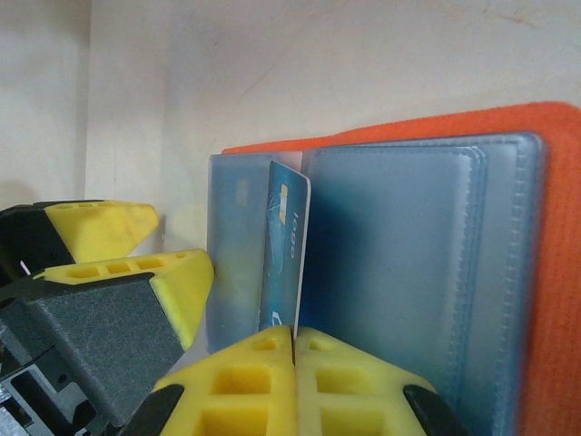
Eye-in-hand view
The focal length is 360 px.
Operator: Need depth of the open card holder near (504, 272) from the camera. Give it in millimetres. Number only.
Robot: 66
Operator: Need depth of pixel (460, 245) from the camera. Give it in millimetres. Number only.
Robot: 73
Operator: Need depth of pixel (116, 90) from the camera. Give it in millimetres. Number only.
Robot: 371
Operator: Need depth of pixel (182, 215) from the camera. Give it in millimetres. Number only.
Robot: 219
